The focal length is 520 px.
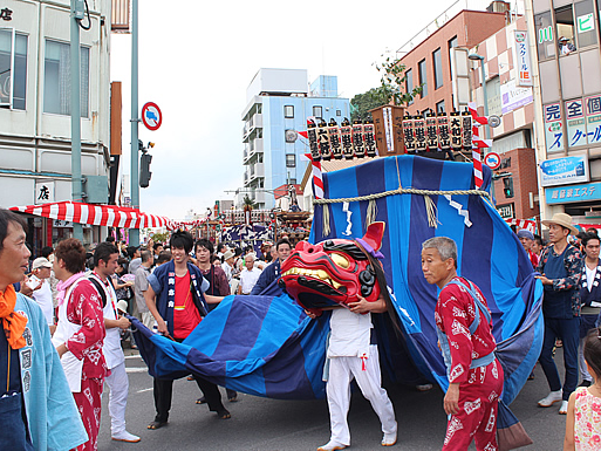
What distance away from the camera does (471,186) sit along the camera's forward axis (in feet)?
19.9

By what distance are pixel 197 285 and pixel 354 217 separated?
6.23 feet

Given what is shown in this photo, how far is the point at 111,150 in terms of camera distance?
664 inches

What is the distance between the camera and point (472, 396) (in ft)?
10.8

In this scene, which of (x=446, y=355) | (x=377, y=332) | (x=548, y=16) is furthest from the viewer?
(x=548, y=16)

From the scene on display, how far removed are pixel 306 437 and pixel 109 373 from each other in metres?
1.82

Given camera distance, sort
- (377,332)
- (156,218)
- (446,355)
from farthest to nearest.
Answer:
1. (156,218)
2. (377,332)
3. (446,355)

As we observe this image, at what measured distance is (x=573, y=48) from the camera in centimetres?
1893

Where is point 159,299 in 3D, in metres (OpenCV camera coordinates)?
(-1.47, 0.77, 5.50)

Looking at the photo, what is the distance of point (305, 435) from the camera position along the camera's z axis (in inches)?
188

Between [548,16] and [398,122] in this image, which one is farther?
[548,16]

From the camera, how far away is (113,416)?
4856mm

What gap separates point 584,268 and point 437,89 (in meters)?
21.8

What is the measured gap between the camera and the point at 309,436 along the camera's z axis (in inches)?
187

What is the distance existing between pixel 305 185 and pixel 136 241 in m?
19.5

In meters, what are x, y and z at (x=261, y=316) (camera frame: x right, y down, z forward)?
(-0.41, 0.97, 5.56)

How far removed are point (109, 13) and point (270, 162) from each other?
28205 millimetres

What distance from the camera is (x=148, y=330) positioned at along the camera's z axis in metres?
5.01

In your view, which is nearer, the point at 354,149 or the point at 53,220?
the point at 354,149

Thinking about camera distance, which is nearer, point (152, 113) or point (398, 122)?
point (398, 122)

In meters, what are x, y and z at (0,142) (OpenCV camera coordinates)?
(-7.33, -2.03, 12.85)

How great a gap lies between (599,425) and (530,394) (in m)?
3.59

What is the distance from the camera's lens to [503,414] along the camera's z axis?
3557mm
